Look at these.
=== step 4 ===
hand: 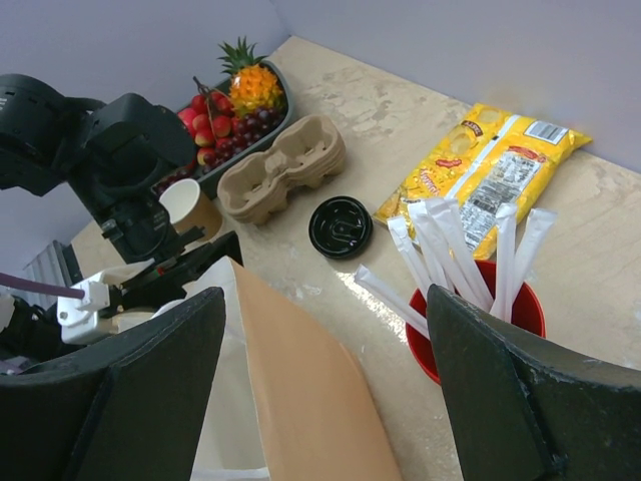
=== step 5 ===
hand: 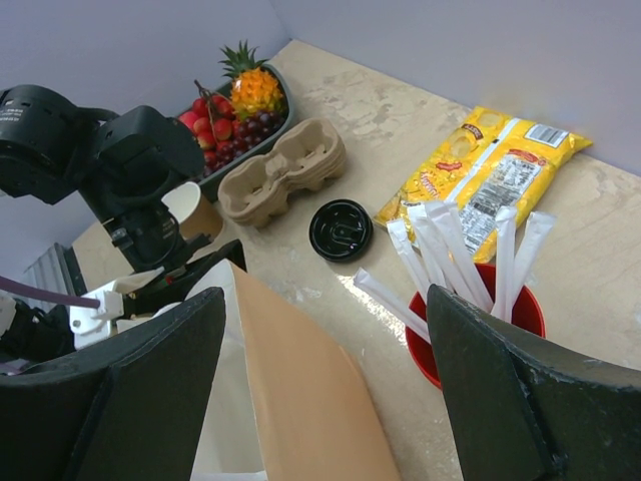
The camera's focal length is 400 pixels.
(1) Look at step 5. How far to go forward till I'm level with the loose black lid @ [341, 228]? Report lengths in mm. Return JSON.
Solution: {"value_mm": 301}
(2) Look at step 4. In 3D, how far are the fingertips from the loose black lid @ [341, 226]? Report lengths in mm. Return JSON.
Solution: {"value_mm": 420}
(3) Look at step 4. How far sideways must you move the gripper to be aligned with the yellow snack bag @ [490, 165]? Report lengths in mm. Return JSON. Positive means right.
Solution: {"right_mm": 211}
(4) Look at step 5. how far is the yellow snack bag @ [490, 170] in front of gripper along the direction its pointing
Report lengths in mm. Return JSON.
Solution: {"value_mm": 316}
